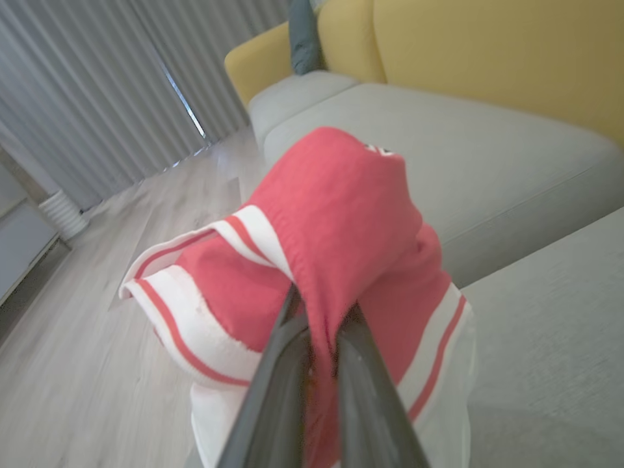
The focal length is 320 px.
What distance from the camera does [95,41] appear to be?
2.83 meters

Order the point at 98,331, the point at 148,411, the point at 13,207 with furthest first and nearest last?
the point at 13,207 → the point at 98,331 → the point at 148,411

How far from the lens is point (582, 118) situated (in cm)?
58.8

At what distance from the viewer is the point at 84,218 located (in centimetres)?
315.3

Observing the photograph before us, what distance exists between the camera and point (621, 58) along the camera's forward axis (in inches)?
18.89

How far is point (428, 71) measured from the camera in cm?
104.1

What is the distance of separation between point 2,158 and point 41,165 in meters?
0.67

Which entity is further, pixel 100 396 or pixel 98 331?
pixel 98 331

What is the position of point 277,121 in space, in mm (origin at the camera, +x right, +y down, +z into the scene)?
(-156, -506, 1452)

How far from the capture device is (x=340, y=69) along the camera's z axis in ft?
6.13

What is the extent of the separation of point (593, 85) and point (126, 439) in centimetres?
137.4

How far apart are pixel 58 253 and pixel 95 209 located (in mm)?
766

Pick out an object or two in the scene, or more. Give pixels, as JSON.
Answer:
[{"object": "garment", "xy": [331, 214]}]

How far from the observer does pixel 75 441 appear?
0.94 m

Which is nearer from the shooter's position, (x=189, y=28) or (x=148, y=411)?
(x=148, y=411)

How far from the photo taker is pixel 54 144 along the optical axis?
3.12 metres

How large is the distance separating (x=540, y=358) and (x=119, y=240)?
2.48m

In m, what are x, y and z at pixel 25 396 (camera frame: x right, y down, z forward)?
(-1.157, 0.656, 1.218)
